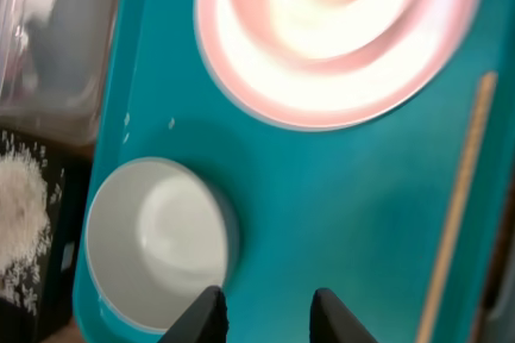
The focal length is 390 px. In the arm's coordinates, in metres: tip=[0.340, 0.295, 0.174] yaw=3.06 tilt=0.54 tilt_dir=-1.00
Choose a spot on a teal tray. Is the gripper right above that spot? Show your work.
Teal tray: pixel (337, 193)
Spot straight below the gripper: (357, 217)
Offset right in the image: about -0.014 m
Offset up in the image: about 0.015 m
Image right, in the arm's axes = (cos(yaw), sin(yaw)) = (cos(3.06), sin(3.06)) = (-0.997, 0.082)
Image up, in the arm's axes = (-sin(yaw), cos(yaw)) = (-0.082, -0.997)
Move = offset right * image right + offset up * image up = -0.014 * (-0.997, 0.082) + 0.015 * (-0.082, -0.997) = (0.013, -0.016) m
Goal = tip + move = (0.340, 0.295) + (0.013, -0.016) = (0.353, 0.279) m
Distance to move = sqrt(0.013^2 + (-0.016)^2) = 0.021 m
Lined up (within 0.02 m)? 0.021 >= 0.02, so no
